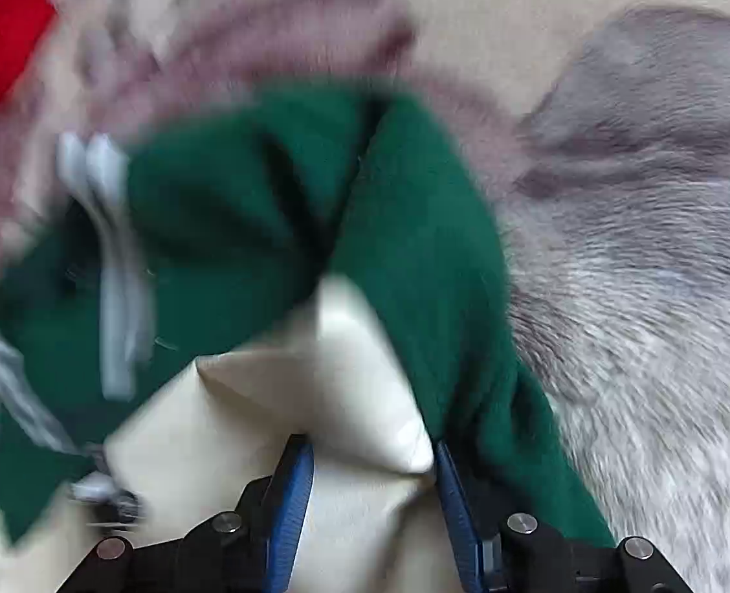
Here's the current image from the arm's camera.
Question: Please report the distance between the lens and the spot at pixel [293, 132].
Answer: 12.2cm.

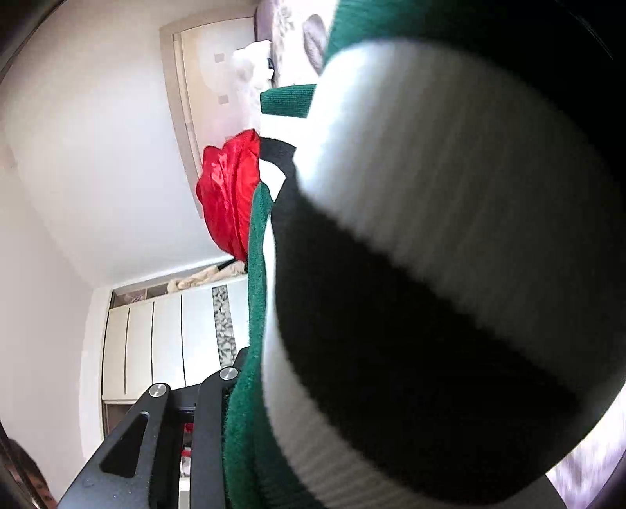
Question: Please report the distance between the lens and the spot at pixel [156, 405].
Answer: 6.3cm.

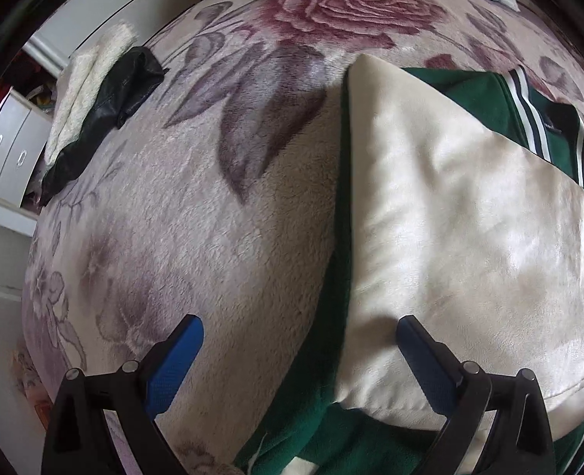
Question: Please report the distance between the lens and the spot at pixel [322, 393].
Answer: 11.1cm.

